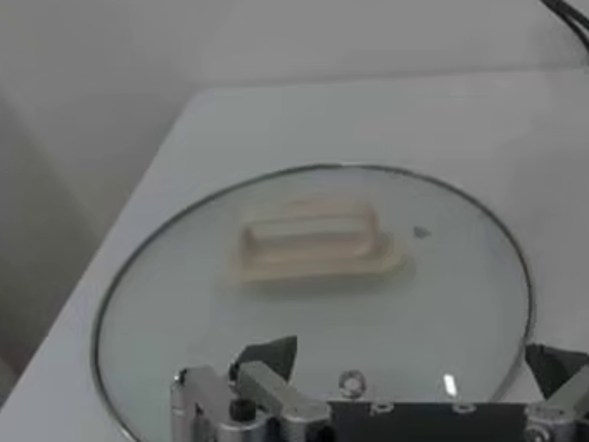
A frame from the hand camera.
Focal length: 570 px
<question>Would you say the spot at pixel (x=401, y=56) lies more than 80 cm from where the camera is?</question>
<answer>No.</answer>
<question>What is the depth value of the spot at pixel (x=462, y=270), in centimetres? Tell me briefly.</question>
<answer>It's roughly 36.9 cm from the lens.</answer>
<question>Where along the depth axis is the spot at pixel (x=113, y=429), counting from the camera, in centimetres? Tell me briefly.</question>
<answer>Its depth is about 33.3 cm.</answer>
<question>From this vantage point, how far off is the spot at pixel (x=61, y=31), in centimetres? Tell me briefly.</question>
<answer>Somewhere near 64.2 cm.</answer>
